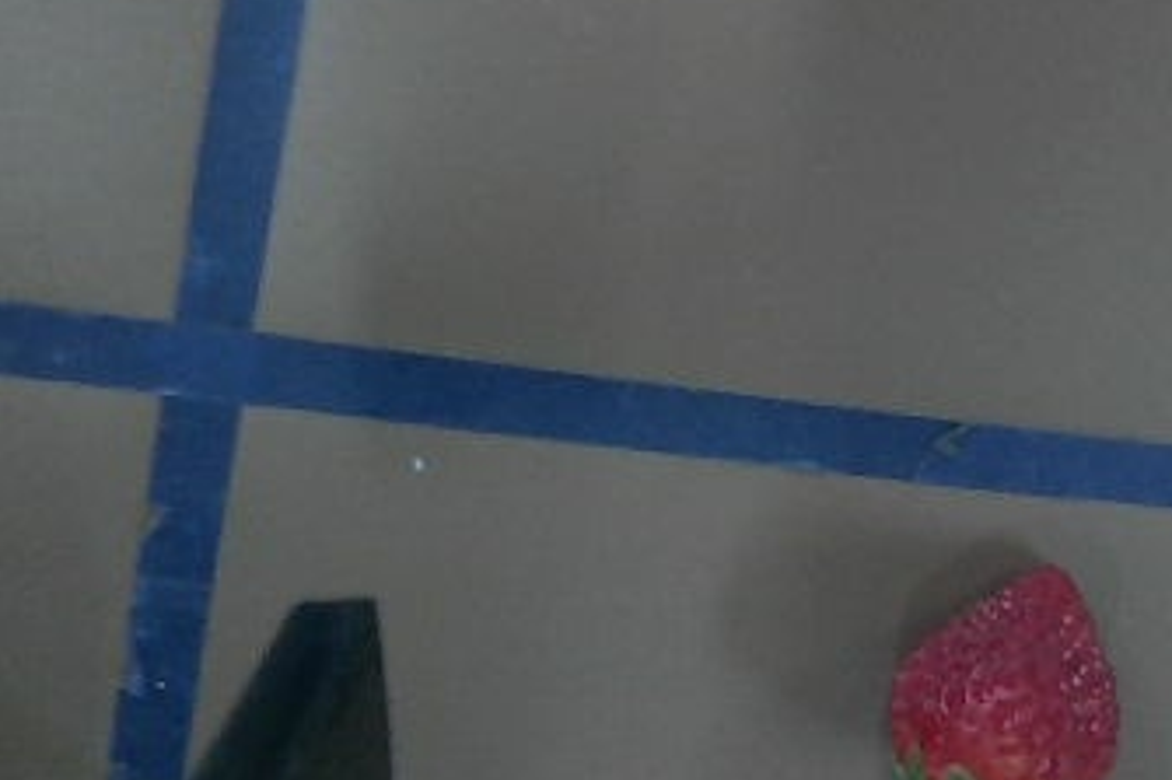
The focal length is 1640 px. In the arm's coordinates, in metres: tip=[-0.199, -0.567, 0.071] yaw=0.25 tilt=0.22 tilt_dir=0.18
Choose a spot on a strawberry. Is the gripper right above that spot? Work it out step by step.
Strawberry: pixel (998, 711)
Spot straight below the gripper: (741, 427)
Gap right in the image ≈ 0.029 m
Gap up in the image ≈ -0.033 m
Image right, in the arm's axes = (cos(yaw), sin(yaw)) = (cos(0.25), sin(0.25)) = (0.969, 0.247)
Image up, in the arm's axes = (-sin(yaw), cos(yaw)) = (-0.247, 0.969)
Move = gap right × image right + gap up × image up = 0.029 × (0.969, 0.247) + (-0.033) × (-0.247, 0.969) = (0.036, -0.025) m
Target = tip + move = (-0.199, -0.567) + (0.036, -0.025) = (-0.163, -0.592) m
Distance to move = √(0.036² + (-0.025)²) = 0.044 m
Lined up (within 0.02 m)? 0.044 ≥ 0.02, so no
